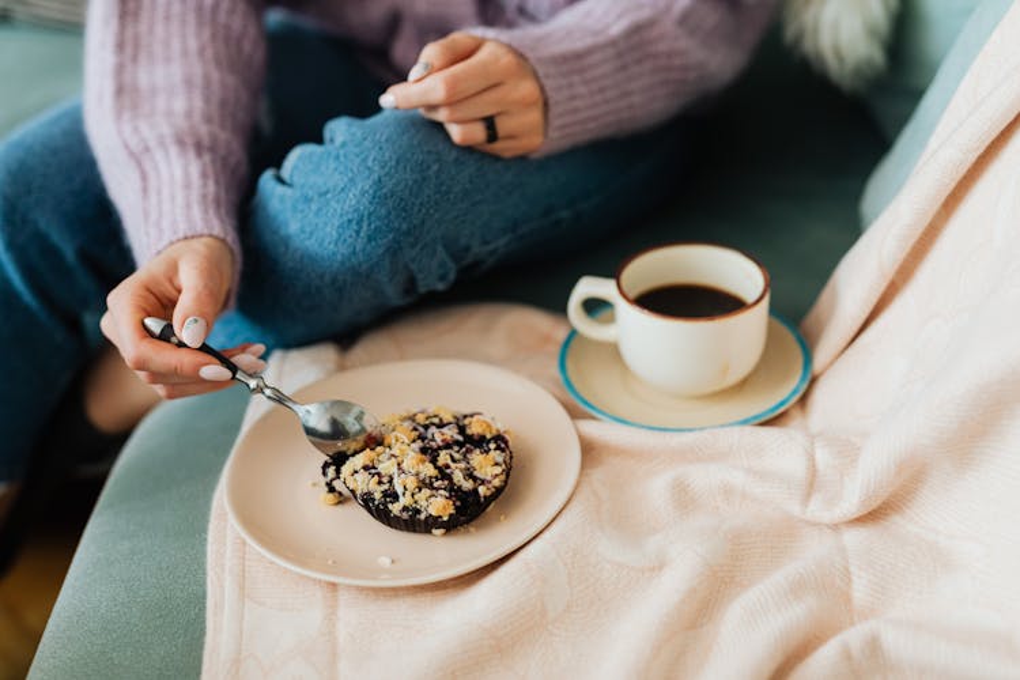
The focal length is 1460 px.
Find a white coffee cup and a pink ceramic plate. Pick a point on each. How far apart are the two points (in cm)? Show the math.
White coffee cup: pixel (682, 335), depth: about 82.7 cm
Pink ceramic plate: pixel (376, 546), depth: about 76.8 cm
Offset in the image plane: about 20.2 cm
Depth offset = 82.7 - 76.8 = 5.9 cm
Distance = sqrt(offset in the image plane^2 + depth offset^2) = sqrt(20.2^2 + 5.9^2) = 21.0 cm
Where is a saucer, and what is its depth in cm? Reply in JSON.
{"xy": [684, 414], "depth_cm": 86.0}
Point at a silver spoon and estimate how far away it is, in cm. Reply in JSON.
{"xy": [314, 418], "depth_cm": 80.6}
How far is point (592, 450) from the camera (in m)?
0.821
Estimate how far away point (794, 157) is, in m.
1.100
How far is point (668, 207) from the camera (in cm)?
107.8
